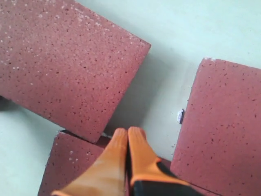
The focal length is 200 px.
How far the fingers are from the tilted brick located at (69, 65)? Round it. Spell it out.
Four inches
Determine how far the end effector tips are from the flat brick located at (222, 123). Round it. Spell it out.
Four inches
